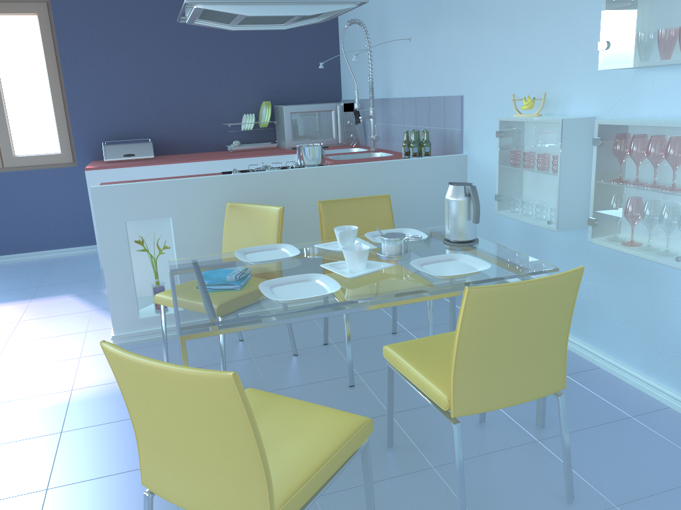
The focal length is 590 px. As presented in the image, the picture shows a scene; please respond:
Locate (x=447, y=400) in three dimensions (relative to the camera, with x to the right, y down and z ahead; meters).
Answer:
(0.28, 0.38, 1.54)

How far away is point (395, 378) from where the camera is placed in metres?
2.46

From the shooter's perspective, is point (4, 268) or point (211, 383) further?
point (4, 268)

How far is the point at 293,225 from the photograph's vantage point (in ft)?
10.1

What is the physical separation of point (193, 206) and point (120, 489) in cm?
144

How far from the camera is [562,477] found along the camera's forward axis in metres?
1.79

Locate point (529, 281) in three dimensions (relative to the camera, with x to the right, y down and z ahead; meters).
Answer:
(0.46, 0.06, 1.42)

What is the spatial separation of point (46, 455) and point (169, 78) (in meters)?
3.47

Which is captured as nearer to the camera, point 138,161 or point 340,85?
point 138,161

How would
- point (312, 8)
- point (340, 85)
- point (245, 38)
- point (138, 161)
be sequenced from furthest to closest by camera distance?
point (340, 85) → point (245, 38) → point (138, 161) → point (312, 8)

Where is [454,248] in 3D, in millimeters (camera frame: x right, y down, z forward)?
(416, -23, 2153)

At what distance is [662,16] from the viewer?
5.86 ft

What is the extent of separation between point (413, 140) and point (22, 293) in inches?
107

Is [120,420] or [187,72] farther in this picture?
[187,72]

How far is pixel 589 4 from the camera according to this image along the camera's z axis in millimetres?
2280

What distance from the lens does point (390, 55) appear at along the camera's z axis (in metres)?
4.13

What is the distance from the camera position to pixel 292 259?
2116 millimetres

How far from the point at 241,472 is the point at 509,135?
2009mm

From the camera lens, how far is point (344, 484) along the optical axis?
1.81m

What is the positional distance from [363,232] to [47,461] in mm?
1533

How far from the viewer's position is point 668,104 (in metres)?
2.00

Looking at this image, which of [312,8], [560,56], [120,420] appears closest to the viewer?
[120,420]

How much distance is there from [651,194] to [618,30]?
0.56 meters
